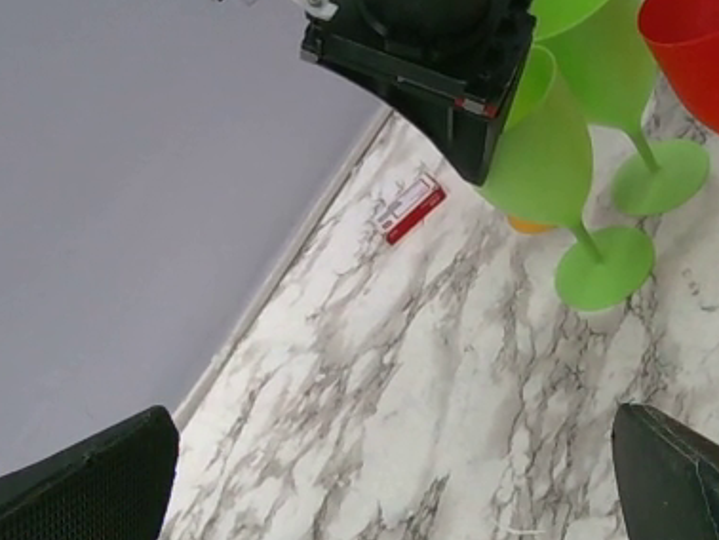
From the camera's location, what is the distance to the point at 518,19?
13.90 inches

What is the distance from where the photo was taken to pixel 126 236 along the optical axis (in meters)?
0.728

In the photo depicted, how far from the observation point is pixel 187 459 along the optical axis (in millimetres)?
686

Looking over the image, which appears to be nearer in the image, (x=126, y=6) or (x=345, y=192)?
(x=126, y=6)

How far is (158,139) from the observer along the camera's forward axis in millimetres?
742

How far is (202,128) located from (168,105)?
0.039 metres

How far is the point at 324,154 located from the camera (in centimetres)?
86.2

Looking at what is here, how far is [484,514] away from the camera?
452 mm

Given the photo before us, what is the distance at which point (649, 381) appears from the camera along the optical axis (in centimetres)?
43.7

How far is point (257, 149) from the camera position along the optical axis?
2.654 feet

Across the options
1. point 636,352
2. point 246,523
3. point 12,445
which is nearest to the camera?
point 636,352

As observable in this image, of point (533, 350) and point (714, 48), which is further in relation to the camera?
point (533, 350)

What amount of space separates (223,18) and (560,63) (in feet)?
1.452

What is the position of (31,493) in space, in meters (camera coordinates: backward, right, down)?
(-0.098, -0.042, 0.029)

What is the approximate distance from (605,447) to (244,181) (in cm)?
49.9

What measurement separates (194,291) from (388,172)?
233mm

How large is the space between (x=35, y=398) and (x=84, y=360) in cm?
5.3

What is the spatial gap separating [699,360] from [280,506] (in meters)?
0.329

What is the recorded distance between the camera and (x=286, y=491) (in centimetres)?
58.1

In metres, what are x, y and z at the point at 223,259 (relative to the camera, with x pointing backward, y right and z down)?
(-0.792, -0.139, -0.009)

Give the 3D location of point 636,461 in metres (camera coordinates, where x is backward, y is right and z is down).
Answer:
(-0.129, 0.050, 0.034)

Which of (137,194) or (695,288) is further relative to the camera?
(137,194)

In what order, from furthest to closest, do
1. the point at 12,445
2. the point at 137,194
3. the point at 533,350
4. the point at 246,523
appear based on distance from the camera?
1. the point at 137,194
2. the point at 12,445
3. the point at 246,523
4. the point at 533,350
